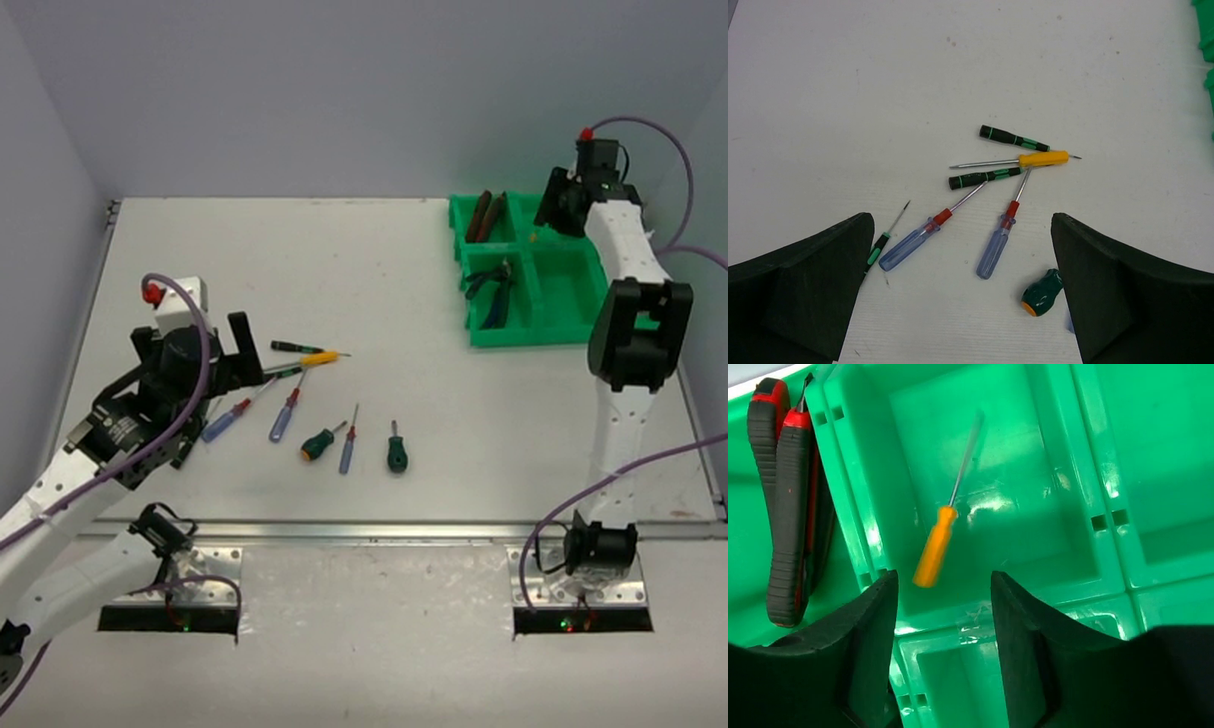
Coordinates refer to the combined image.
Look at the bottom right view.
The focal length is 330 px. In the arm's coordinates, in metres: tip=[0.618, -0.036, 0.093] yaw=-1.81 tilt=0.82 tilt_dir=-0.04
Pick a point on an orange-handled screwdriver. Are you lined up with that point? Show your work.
Orange-handled screwdriver: pixel (934, 547)
Going straight down, the gripper lands at: (972, 553)
Offset right in the image ~ -0.021 m
Offset up in the image ~ 0.006 m
Image right, in the arm's axes = (cos(yaw), sin(yaw)) = (cos(-1.81), sin(-1.81)) = (-0.237, -0.972)
Image up, in the arm's axes = (-sin(yaw), cos(yaw)) = (0.972, -0.237)
Move = offset right * image right + offset up * image up = -0.021 * (-0.237, -0.972) + 0.006 * (0.972, -0.237) = (0.011, 0.019) m
New position = tip + move = (0.618, -0.036) + (0.011, 0.019) = (0.629, -0.017) m
Distance to move = sqrt(0.011**2 + 0.019**2) = 0.022 m
Lined up (within 0.02 m)? 0.022 >= 0.02, so no
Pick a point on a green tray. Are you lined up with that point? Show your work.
Green tray: pixel (855, 491)
Going straight down, the gripper lands at: (972, 553)
Offset right in the image ~ -0.051 m
Offset up in the image ~ 0.041 m
Image right, in the arm's axes = (cos(yaw), sin(yaw)) = (cos(-1.81), sin(-1.81)) = (-0.237, -0.972)
Image up, in the arm's axes = (-sin(yaw), cos(yaw)) = (0.972, -0.237)
Move = offset right * image right + offset up * image up = -0.051 * (-0.237, -0.972) + 0.041 * (0.972, -0.237) = (0.052, 0.040) m
New position = tip + move = (0.618, -0.036) + (0.052, 0.040) = (0.670, 0.004) m
Distance to move = sqrt(0.052**2 + 0.040**2) = 0.066 m
Lined up (within 0.02 m)? 0.066 >= 0.02, so no
